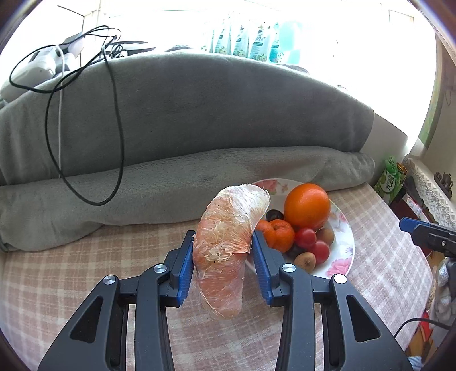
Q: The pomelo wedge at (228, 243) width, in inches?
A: 1.3 in
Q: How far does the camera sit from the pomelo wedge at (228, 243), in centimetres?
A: 9.9 cm
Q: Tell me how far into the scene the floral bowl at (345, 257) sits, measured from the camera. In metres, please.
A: 0.173 m
